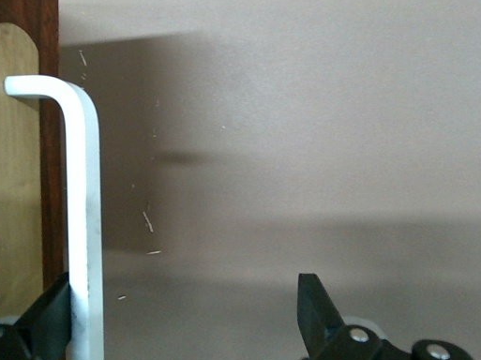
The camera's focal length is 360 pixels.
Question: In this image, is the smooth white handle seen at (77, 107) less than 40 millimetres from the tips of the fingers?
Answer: no

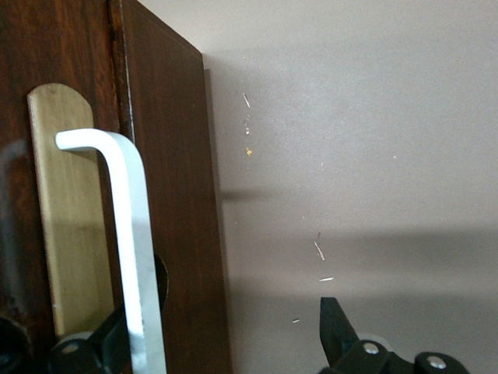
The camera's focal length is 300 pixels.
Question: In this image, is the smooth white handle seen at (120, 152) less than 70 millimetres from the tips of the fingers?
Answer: no

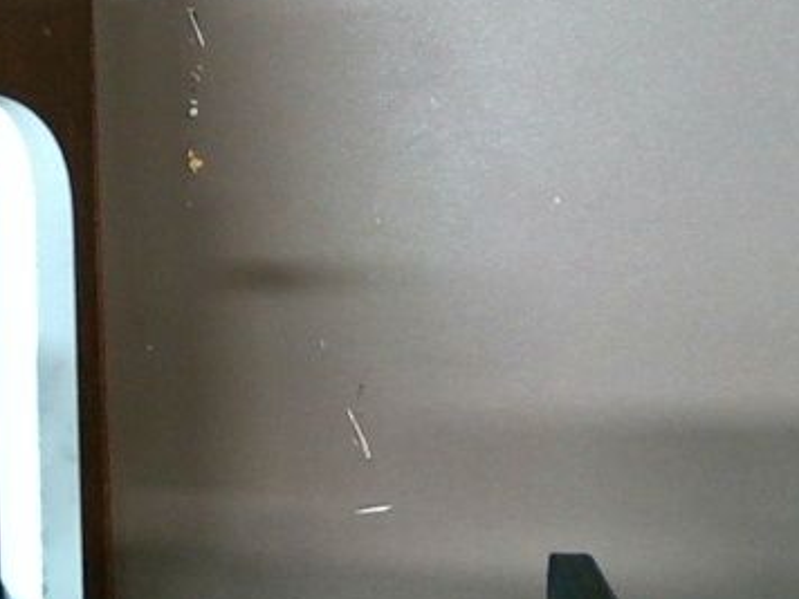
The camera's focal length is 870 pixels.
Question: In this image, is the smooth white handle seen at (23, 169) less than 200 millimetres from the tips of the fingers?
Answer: yes

